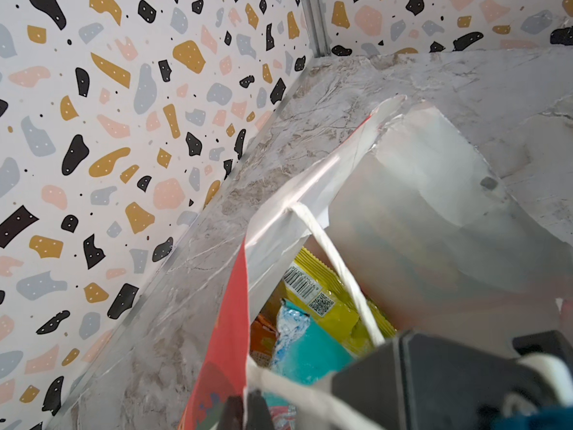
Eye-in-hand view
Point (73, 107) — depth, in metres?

0.377 metres

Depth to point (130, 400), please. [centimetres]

38.8 centimetres

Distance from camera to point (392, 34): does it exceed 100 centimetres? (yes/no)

No

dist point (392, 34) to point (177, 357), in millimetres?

676 millimetres

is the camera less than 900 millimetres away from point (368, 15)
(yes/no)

Yes

